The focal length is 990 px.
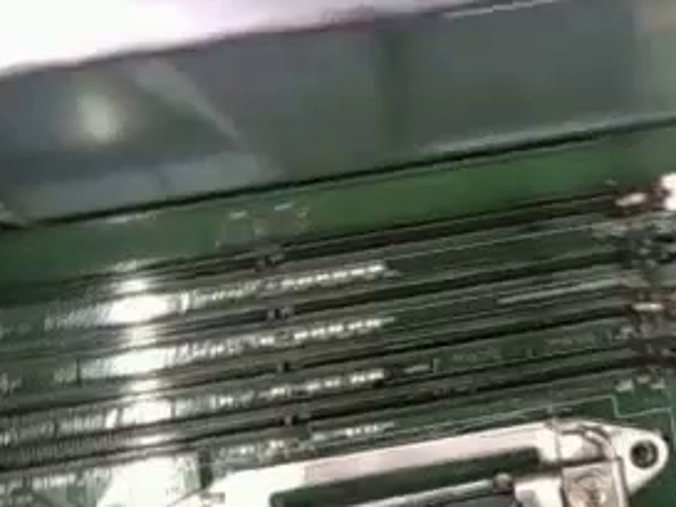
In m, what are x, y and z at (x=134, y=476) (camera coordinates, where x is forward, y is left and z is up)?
(0.196, 0.039, -0.044)

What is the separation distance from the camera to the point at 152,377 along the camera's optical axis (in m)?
0.20

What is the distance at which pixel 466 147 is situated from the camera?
0.609 ft

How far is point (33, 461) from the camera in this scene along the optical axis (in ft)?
0.64

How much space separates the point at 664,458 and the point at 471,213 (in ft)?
0.20

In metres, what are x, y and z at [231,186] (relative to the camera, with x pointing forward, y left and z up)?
(0.194, 0.020, 0.013)

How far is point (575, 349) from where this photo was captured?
0.618 ft

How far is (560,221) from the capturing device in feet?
0.62

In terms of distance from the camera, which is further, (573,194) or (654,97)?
(573,194)

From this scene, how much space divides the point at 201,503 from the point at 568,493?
0.233 feet

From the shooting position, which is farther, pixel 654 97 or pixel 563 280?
pixel 563 280

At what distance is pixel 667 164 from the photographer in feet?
0.62

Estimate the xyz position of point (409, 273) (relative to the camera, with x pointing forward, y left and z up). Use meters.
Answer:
(0.191, -0.014, -0.004)

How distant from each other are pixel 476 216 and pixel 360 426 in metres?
0.05

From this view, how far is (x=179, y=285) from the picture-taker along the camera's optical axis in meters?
0.19

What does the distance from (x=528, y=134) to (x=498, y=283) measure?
1.15 inches

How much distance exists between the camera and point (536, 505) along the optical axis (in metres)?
0.18

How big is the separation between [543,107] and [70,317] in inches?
3.92

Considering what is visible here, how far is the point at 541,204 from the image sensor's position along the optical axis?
189 millimetres

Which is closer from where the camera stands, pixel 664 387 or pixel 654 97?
pixel 654 97

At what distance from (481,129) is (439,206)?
0.02 metres
